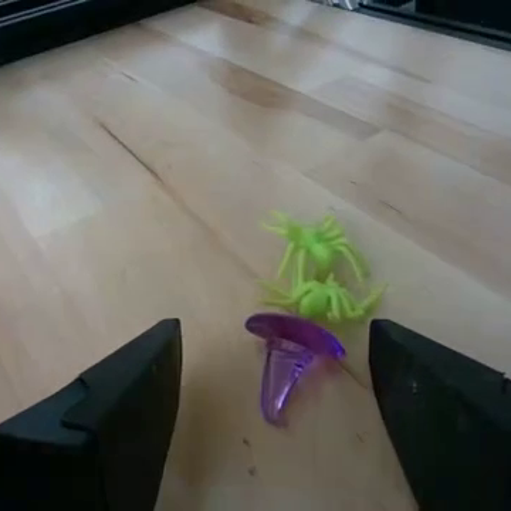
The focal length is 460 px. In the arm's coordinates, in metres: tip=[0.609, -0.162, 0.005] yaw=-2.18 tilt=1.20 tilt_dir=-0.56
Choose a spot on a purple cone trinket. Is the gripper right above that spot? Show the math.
Purple cone trinket: at (290, 361)
Going straight down, the gripper lands at: (278, 339)
Error right in the picture ≈ 0.003 m
Error up in the picture ≈ -0.004 m
Picture right, in the arm's axes = (cos(yaw), sin(yaw)) = (cos(-2.18), sin(-2.18)) = (-0.572, -0.820)
Picture up, in the arm's axes = (-sin(yaw), cos(yaw)) = (0.820, -0.572)
Move = error right * picture right + error up * picture up = 0.003 * (-0.572, -0.820) + (-0.004) * (0.820, -0.572) = (-0.005, 0.000) m
Goal = tip + move = (0.609, -0.162) + (-0.005, 0.000) = (0.604, -0.162) m
Distance to move = sqrt((-0.005)^2 + 0.000^2) = 0.005 m
Lined up (within 0.02 m)? 0.005 < 0.02, so yes
